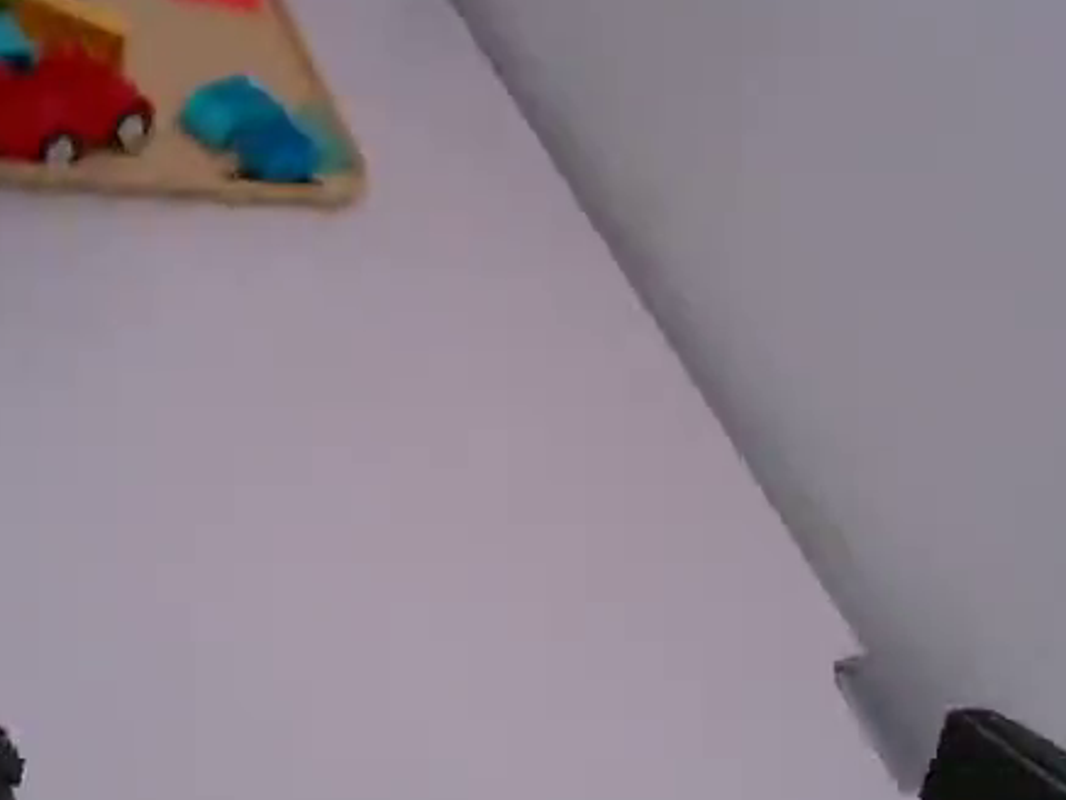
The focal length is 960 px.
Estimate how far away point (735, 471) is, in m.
0.53
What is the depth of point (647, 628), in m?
0.43
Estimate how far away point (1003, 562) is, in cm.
44.0
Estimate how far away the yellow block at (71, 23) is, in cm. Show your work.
Actual span ~ 6.3 cm
Edges: (14, 8), (124, 37)
Apparent span = sqrt((124 - 14)**2 + (37 - 8)**2) = 114 px
Distance = focal length * actual span / apparent span = 960 * 6.3 / 114 = 53.1 cm
